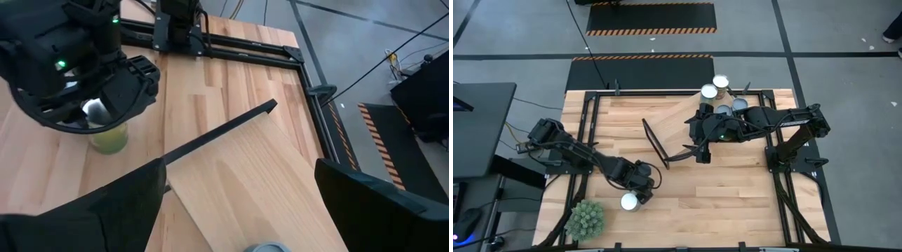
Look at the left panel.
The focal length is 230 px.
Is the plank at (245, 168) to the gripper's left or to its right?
right
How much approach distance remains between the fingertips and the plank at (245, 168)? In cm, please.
19
